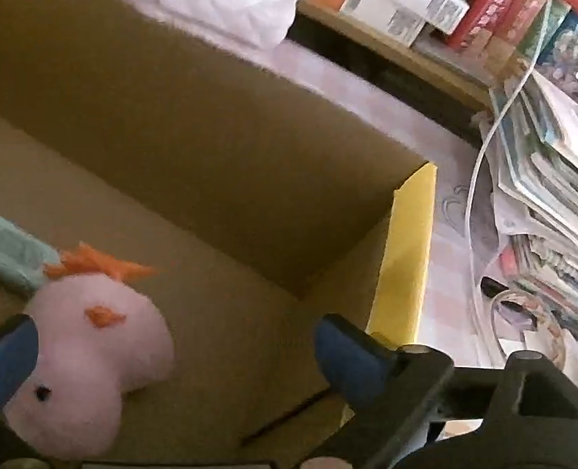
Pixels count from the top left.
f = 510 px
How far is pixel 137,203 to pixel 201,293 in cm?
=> 6.4
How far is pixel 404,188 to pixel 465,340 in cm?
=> 17.3
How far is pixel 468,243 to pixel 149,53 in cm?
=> 31.1
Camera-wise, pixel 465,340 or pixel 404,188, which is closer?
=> pixel 404,188
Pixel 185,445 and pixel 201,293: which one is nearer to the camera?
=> pixel 185,445
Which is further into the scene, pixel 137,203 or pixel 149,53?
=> pixel 137,203
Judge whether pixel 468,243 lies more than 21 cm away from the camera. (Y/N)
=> Y
